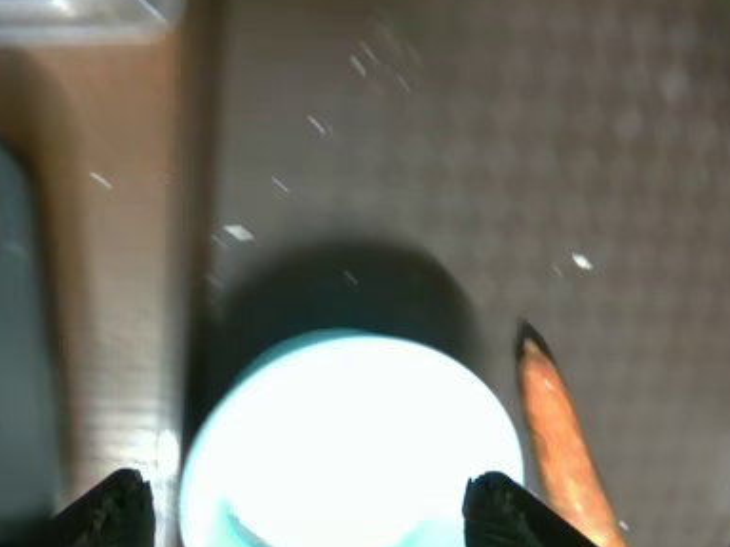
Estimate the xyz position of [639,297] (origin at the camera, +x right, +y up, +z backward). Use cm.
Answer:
(11.9, -1.1, -28.3)

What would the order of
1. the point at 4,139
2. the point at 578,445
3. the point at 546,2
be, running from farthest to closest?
the point at 578,445
the point at 546,2
the point at 4,139

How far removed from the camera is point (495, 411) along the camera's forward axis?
0.219 meters

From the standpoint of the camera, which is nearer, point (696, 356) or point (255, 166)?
point (255, 166)

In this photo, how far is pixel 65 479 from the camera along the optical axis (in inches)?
9.26

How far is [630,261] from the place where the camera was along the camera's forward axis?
277 millimetres

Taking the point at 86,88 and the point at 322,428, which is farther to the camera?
the point at 322,428

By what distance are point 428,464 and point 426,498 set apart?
0.016 meters

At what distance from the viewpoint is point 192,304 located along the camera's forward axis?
23.4 cm

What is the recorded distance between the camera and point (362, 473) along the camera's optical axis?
0.258m

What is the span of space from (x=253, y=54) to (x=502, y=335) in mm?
152

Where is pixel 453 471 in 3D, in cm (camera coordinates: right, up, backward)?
(3.5, -8.1, -25.3)

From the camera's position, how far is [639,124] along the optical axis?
265mm

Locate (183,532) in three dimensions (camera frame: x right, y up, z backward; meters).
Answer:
(-0.063, -0.089, -0.205)

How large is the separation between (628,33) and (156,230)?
0.657 ft

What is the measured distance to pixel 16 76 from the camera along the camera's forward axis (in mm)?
204

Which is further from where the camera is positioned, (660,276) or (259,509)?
(660,276)

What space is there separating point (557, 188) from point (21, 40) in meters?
0.210

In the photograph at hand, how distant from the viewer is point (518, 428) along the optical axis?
28.1 cm

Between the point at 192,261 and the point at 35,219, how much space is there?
0.192 ft

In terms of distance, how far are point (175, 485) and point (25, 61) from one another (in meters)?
0.172

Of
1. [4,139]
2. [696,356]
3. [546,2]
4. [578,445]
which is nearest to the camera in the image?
[4,139]

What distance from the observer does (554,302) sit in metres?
0.272
